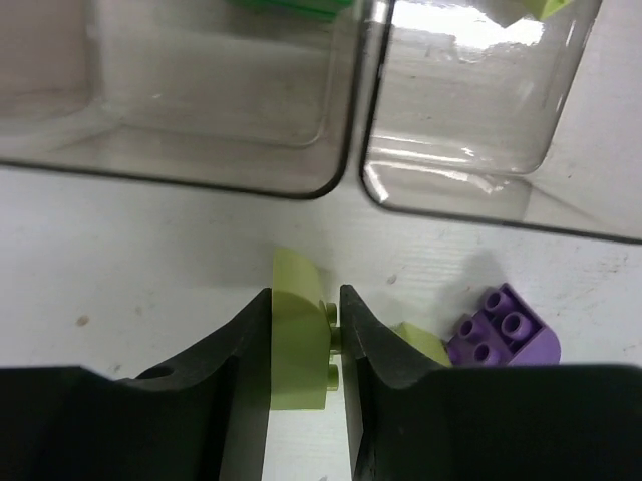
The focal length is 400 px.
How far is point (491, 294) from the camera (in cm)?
16.1
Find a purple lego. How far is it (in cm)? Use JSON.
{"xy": [505, 335], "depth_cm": 14.9}
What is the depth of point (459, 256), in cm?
15.8
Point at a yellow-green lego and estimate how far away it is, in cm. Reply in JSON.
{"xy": [304, 375], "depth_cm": 13.3}
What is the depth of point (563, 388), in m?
0.032
